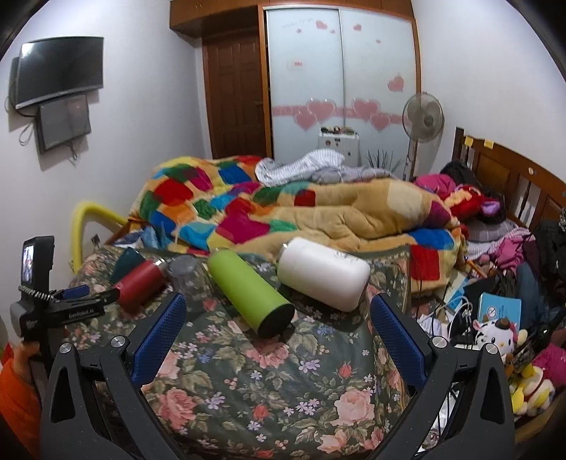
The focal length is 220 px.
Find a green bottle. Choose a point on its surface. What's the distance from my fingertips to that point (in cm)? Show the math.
Where the fingertips would meet: at (277, 294), depth ≈ 12.9 cm
Green bottle: at (249, 288), depth ≈ 30.5 cm
Ahead = object depth − fingertip depth = 30.5 − 12.9 = 17.6 cm
Right of the fingertips ≈ -3.9 cm
Down from the fingertips ≈ 4.1 cm
Distance = √(ahead² + right² + down²) = √(17.6² + (-3.9)² + 4.1²) = 18.5 cm
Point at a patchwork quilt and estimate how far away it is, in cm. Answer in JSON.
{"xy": [269, 208], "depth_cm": 79.3}
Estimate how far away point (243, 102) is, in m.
2.39
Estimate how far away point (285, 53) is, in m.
1.56
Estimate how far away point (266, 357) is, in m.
0.27
